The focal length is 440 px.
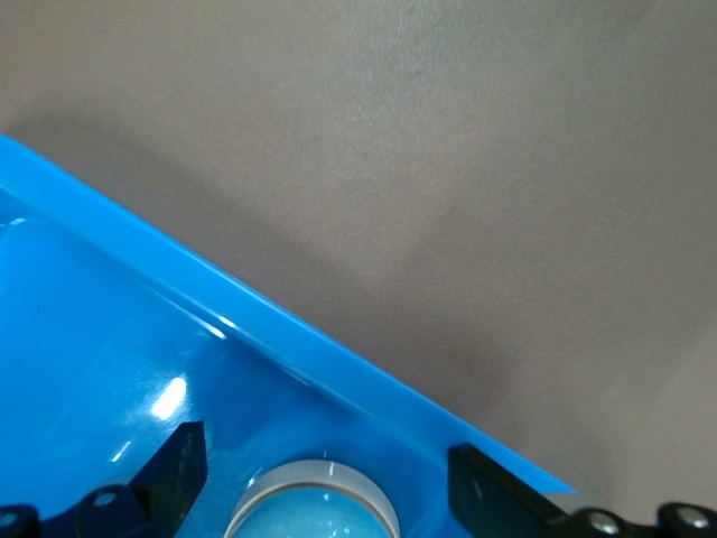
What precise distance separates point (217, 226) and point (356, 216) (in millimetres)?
50

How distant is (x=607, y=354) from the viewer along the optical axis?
0.158 meters

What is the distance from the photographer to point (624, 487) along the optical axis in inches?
6.35

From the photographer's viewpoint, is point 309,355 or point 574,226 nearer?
point 309,355

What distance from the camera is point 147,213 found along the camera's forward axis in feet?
0.503

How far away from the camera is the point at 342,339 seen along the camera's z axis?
157 mm

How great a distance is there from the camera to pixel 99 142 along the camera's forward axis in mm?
152

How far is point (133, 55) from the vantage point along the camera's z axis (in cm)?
15.0

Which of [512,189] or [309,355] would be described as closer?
[309,355]

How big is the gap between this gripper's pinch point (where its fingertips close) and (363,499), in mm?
29

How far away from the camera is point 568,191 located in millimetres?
154

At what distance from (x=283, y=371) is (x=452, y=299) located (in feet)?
0.215

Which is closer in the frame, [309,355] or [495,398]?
[309,355]

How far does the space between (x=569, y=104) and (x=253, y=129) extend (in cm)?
11.2

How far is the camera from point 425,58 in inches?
5.95

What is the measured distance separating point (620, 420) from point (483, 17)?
154mm

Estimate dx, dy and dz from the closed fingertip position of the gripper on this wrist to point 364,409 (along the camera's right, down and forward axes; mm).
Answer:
(12, -19, -37)

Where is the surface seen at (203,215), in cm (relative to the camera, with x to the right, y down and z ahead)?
(-5.6, -2.0, 15.4)

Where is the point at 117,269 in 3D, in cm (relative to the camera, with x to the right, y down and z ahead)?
(-8.6, 0.0, 15.2)

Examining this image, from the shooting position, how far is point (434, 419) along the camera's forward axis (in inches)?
5.01

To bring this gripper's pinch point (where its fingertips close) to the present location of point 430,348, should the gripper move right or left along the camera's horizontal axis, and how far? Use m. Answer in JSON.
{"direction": "right", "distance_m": 0.036}

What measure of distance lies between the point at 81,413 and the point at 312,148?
0.414 feet

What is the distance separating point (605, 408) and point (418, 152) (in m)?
0.117

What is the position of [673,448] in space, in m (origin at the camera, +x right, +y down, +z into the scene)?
(0.117, 0.067, 0.161)

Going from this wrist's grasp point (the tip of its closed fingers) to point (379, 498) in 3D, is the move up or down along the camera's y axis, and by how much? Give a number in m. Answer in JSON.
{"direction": "down", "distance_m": 0.020}
